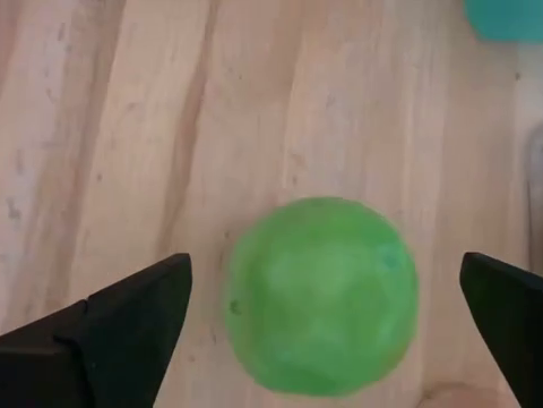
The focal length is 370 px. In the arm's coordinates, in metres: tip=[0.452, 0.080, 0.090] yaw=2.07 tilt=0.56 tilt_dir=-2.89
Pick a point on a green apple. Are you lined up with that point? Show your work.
Green apple: pixel (322, 296)
Where the gripper would land: (318, 268)
Error right in the image ≈ 0.002 m
Error up in the image ≈ -0.009 m
Image right, in the arm's axes = (cos(yaw), sin(yaw)) = (cos(2.07), sin(2.07)) = (-0.479, 0.878)
Image up, in the arm's axes = (-sin(yaw), cos(yaw)) = (-0.878, -0.479)
Move = error right * image right + error up * image up = 0.002 * (-0.479, 0.878) + (-0.009) * (-0.878, -0.479) = (0.007, 0.006) m
New position = tip + move = (0.452, 0.080) + (0.007, 0.006) = (0.459, 0.086) m
Distance to move = sqrt(0.007^2 + 0.006^2) = 0.009 m
Lined up (within 0.02 m)? 0.009 < 0.02, so yes
